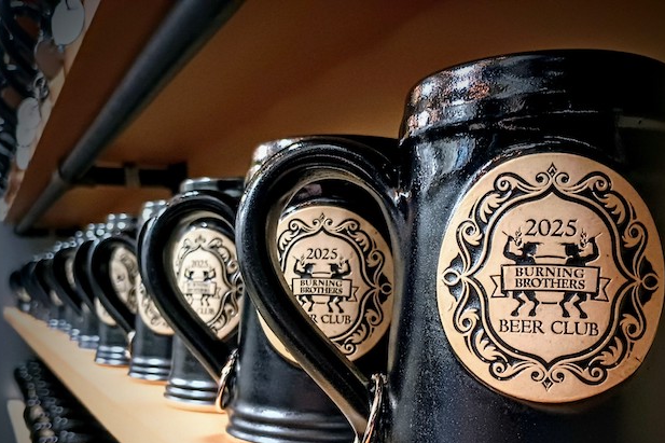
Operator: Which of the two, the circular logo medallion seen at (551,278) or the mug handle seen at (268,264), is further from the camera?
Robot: Looks like the mug handle.
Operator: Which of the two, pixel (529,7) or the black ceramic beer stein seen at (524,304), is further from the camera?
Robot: Looks like pixel (529,7).
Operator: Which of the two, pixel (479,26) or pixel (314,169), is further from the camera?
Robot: Looks like pixel (479,26).
